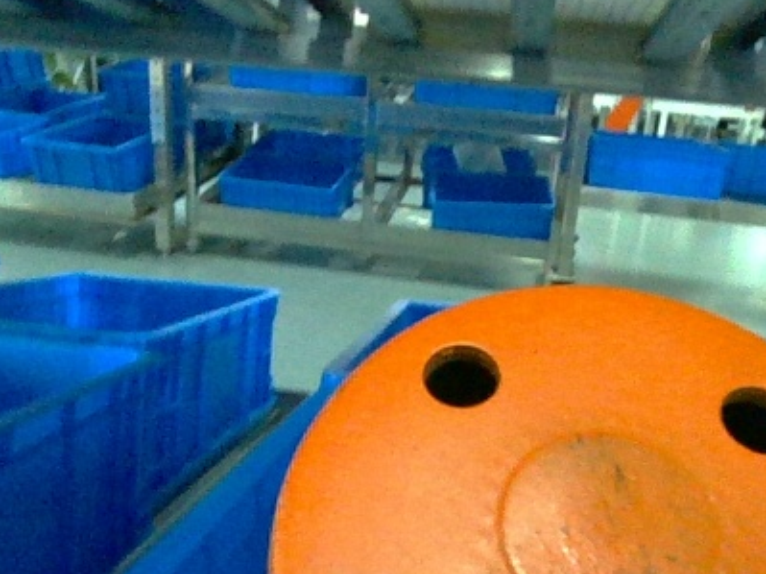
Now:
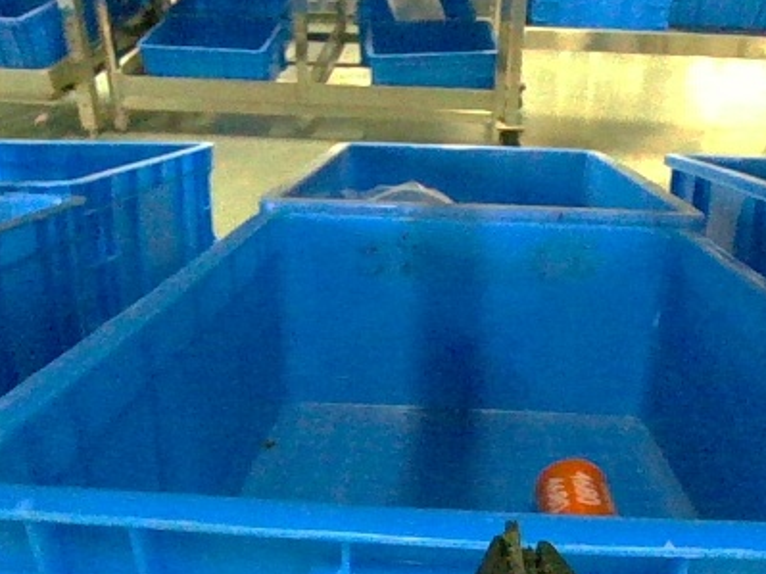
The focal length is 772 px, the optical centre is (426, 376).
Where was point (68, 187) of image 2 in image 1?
[144, 341]
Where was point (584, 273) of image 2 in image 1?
hidden
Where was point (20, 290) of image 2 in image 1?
[88, 445]
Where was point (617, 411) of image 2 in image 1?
out of view
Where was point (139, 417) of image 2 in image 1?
out of view
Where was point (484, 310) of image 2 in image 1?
hidden
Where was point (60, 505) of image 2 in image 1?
out of view
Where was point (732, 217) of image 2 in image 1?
out of view
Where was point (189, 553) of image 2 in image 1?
out of view
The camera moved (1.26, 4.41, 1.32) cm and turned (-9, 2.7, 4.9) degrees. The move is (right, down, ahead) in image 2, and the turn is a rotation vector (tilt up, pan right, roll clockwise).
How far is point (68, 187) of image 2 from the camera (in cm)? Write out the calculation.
Match in image 1: (144, 341)
Lens distortion: small
With the camera's turn undone = (144, 341) rotated by (9, -2.7, -4.9) degrees = (89, 243)
Parallax in y = 243 − 187 = 56 px
Pixels from centre = 243 − 376 = -133 px
Depth = (focal length × move down − pixels from centre × move ahead) ÷ parallax = (772 × 4.41 − (-133) × 1.32) ÷ 56 = (3404.52 − (-175.56)) ÷ 56 = 3580.08 ÷ 56 = 63.9 cm
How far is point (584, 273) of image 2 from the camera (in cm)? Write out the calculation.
Match in image 1: hidden, so can't triangulate
Depth ≈ 58.0 cm
